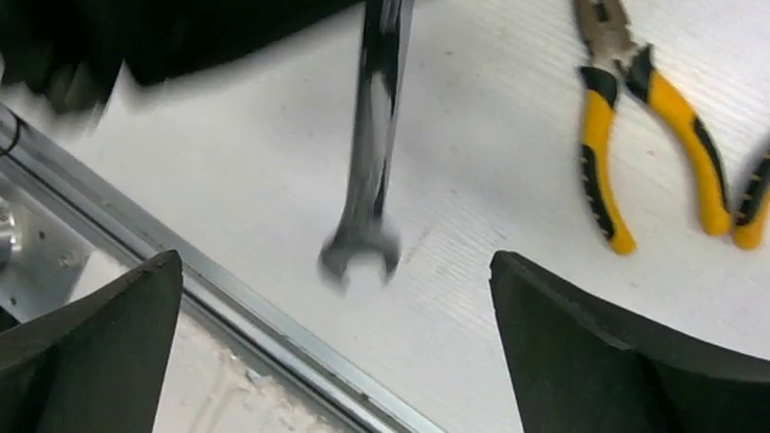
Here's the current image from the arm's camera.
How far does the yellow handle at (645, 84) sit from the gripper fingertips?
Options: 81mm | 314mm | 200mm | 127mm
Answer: 200mm
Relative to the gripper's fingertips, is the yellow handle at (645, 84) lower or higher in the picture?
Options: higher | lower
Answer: higher
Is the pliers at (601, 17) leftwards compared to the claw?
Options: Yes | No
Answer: No
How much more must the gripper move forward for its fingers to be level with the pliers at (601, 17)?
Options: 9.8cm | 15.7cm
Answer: 15.7cm
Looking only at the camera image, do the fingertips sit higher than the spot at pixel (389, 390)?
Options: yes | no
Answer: yes
